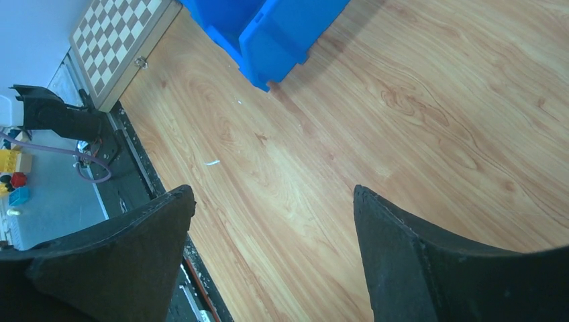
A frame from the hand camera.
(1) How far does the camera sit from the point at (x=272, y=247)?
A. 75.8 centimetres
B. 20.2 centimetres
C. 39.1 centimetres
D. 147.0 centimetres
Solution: C
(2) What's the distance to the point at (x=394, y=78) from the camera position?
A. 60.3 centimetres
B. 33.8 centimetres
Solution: B
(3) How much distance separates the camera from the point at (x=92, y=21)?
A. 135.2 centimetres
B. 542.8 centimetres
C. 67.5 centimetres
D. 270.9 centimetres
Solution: C
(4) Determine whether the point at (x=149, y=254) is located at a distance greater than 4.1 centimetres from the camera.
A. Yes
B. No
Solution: A
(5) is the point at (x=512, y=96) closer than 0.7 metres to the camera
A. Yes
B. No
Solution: A
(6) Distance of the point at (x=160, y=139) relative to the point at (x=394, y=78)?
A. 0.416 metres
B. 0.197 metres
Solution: A
